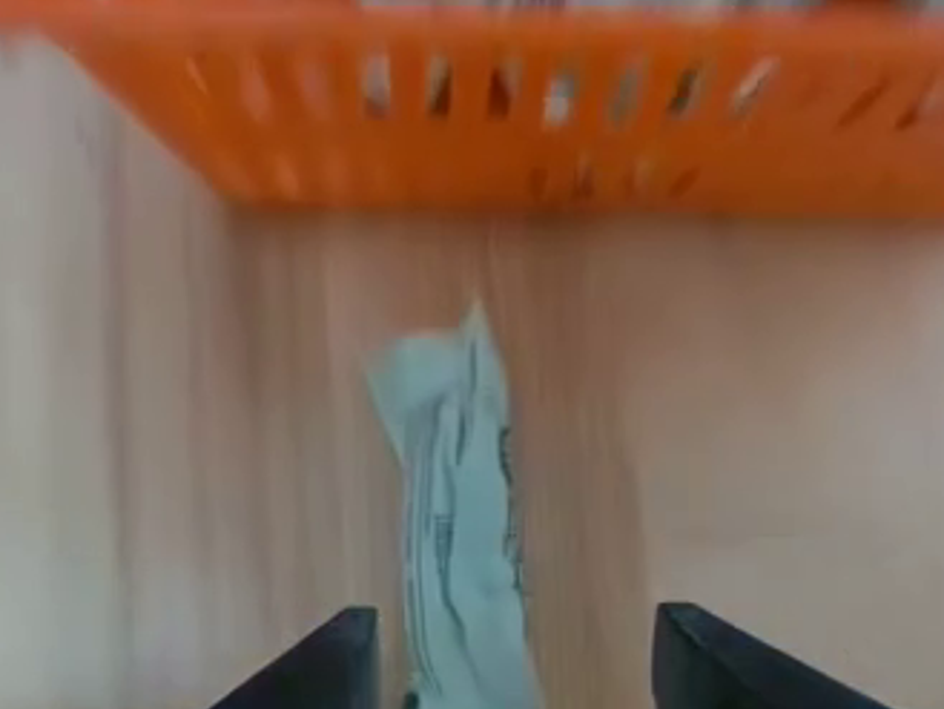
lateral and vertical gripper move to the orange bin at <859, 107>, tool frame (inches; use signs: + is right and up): (1.5, 2.4)
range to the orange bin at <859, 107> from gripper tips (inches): 2.8
